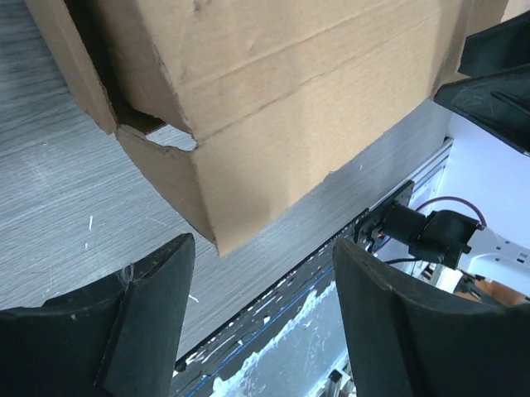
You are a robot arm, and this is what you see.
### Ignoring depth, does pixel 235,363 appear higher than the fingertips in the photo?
No.

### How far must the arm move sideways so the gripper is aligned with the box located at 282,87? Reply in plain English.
About 0.9 centimeters right, I think.

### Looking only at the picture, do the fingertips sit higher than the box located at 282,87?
No.

